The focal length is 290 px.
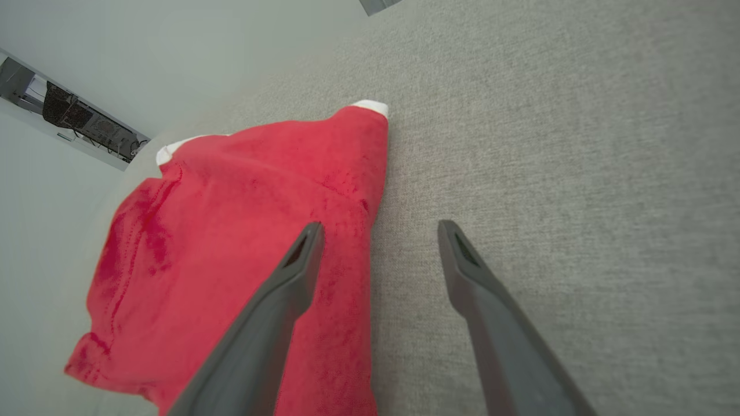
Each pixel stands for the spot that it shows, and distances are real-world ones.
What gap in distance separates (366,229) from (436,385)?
0.065 m

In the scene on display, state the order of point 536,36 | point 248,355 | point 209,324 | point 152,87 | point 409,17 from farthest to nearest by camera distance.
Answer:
point 152,87 > point 409,17 > point 536,36 > point 209,324 > point 248,355

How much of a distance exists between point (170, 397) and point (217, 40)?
777 mm

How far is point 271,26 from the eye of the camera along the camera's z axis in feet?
2.024

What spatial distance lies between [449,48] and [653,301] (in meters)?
0.171

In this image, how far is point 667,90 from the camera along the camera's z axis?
10.8 centimetres

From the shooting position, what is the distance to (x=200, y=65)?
73.7 cm

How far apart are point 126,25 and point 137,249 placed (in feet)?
2.652

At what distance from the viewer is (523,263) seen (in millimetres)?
108

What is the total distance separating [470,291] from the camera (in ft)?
0.257

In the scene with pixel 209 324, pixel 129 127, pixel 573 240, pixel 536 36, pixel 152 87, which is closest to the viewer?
pixel 573 240

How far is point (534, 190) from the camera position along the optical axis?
0.117 meters

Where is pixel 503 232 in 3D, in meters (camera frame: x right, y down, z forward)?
(0.054, 0.010, 0.117)

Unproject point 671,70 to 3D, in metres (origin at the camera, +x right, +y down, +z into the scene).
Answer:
(0.124, -0.057, 0.111)

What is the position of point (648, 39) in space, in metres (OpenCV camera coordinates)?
(0.126, -0.076, 0.122)

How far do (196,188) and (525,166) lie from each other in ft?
0.569

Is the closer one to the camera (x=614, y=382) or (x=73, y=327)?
(x=614, y=382)

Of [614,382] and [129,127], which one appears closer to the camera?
[614,382]

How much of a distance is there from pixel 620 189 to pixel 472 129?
0.067m

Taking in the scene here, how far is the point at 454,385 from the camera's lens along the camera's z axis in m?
0.104

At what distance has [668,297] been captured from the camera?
0.084m

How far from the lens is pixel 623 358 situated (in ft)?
0.277
